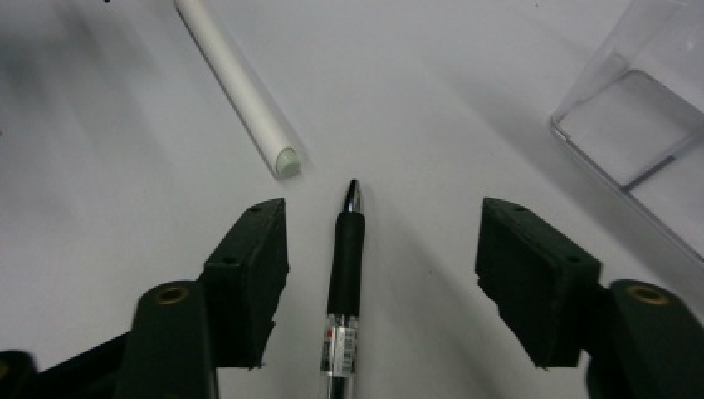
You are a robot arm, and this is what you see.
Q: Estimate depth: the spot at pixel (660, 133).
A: 155 millimetres
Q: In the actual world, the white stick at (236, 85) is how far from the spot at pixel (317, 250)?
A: 90 millimetres
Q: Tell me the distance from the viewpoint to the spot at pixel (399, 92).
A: 175 millimetres
